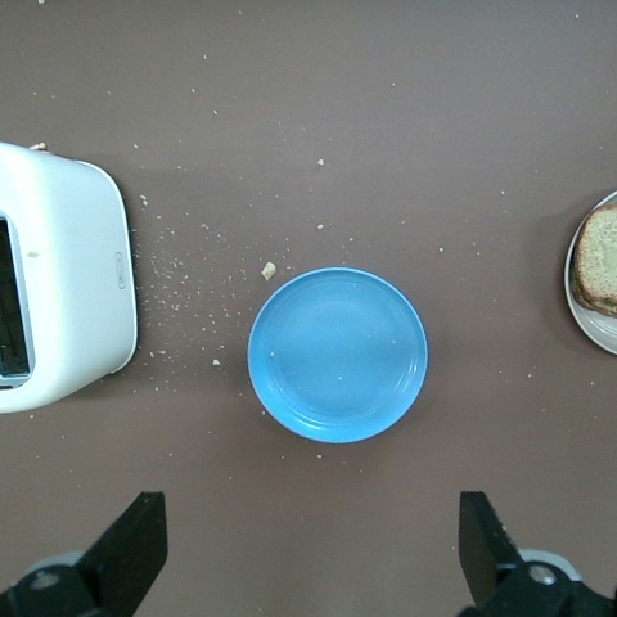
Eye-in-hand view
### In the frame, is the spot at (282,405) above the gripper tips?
Yes.

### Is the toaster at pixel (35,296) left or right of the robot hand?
I'm going with left.

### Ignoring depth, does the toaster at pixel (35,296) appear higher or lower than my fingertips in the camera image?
The toaster at pixel (35,296) is higher in the camera image.

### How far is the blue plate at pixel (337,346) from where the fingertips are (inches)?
Estimated at 15.8 in.

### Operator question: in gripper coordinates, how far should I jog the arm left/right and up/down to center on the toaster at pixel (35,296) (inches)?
Move the gripper 9.3 in to the left and 2.2 in up.

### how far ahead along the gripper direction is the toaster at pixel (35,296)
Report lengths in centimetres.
Close to 23.3 cm.

